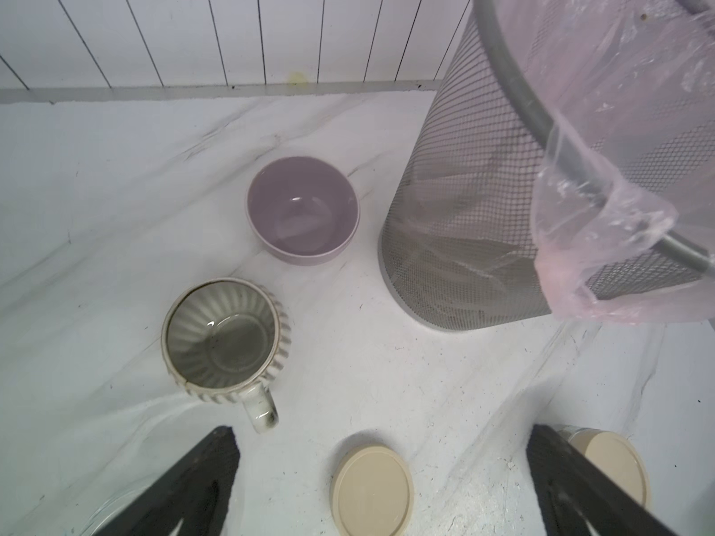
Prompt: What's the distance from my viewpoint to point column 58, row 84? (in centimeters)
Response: It's roughly 37.8 cm from the lens.

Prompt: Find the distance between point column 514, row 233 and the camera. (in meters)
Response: 0.166 m.

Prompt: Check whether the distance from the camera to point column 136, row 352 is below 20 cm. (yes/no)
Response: No.

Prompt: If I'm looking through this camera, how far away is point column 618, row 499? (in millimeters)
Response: 61 mm.

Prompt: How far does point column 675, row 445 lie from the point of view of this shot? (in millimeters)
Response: The depth is 380 mm.

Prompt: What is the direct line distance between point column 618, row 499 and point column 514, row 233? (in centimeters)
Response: Around 12.7 cm, point to point.

